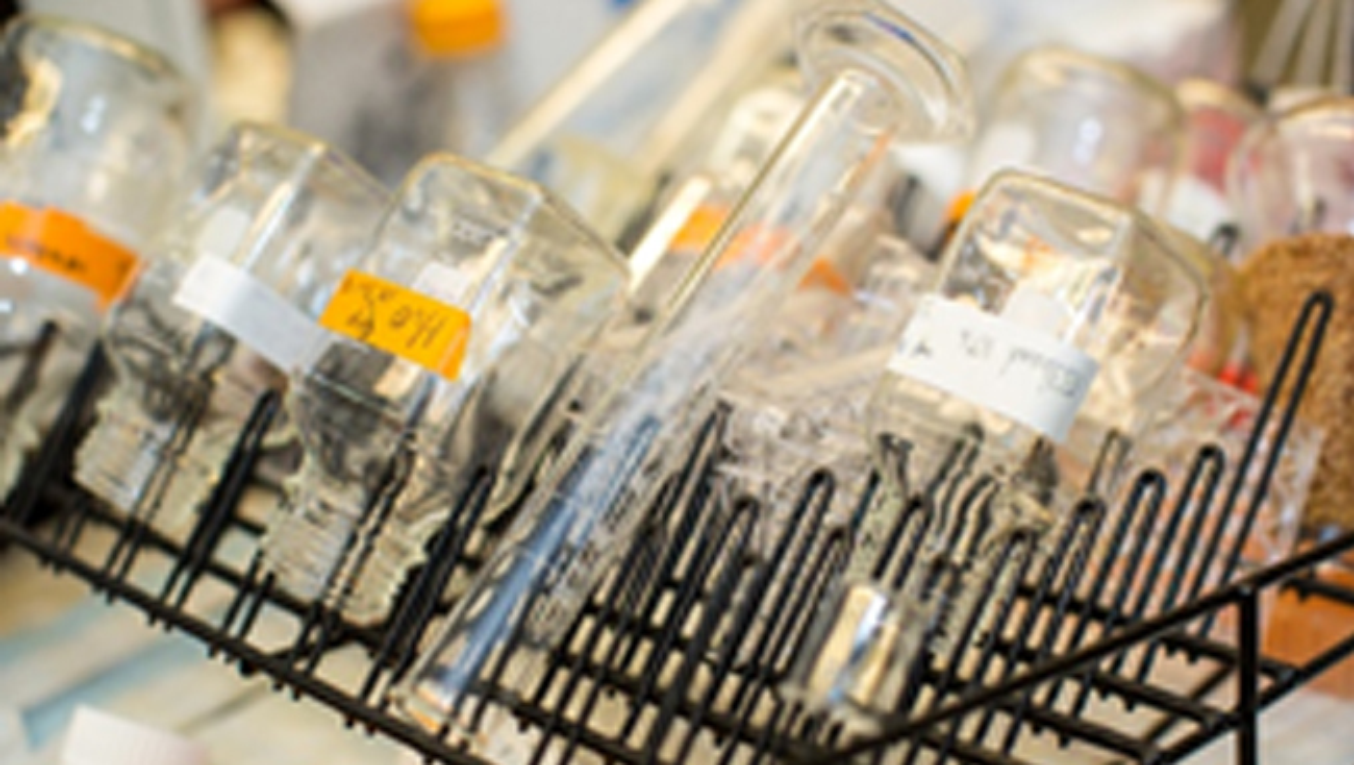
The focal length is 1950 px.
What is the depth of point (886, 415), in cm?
47.8
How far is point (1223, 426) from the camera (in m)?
0.54
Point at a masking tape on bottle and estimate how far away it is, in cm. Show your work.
Location: (996, 365)
Edges: (905, 332), (1084, 399)
Size in pixels = sqrt((1084 - 905)^2 + (399 - 332)^2) = 191 px
Real size: about 4.5 cm
Depth = focal length * real size / size in pixels = 1950 * 4.5 / 191 = 45.9 cm
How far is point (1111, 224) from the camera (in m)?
0.48
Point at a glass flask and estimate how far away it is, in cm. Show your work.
Location: (1003, 417)
Edges: (832, 709), (1119, 205)
Size in pixels = sqrt((1119 - 832)^2 + (709 - 205)^2) = 580 px
Real size: about 14.2 cm
Depth = focal length * real size / size in pixels = 1950 * 14.2 / 580 = 47.7 cm
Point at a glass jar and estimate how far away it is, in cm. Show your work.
Location: (221, 317)
Edges: (117, 505), (321, 142)
Size in pixels = sqrt((321 - 117)^2 + (505 - 142)^2) = 416 px
Real size: about 11.6 cm
Depth = focal length * real size / size in pixels = 1950 * 11.6 / 416 = 54.4 cm
